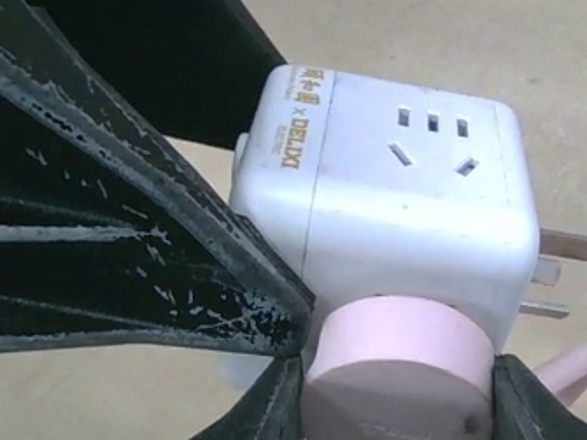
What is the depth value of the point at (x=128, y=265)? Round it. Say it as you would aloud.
Five inches.
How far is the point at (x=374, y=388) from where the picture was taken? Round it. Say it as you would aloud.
Five inches.
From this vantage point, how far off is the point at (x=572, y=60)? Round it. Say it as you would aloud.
Eleven inches.
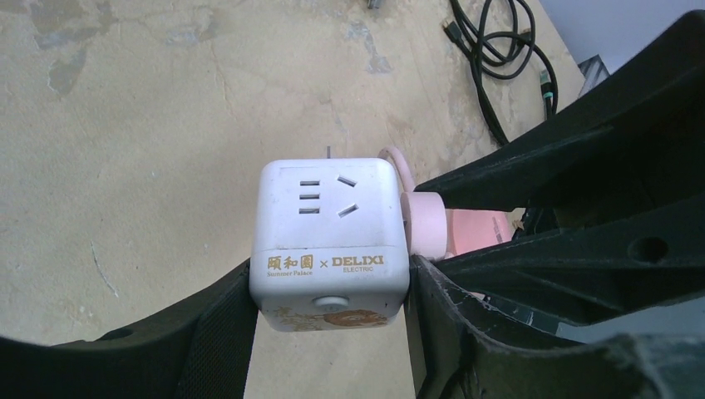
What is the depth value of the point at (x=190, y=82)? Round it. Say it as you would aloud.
Ten inches.
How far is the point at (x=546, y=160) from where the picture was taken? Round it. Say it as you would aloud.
Six inches.
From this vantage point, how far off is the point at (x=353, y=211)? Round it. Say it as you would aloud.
Five inches.
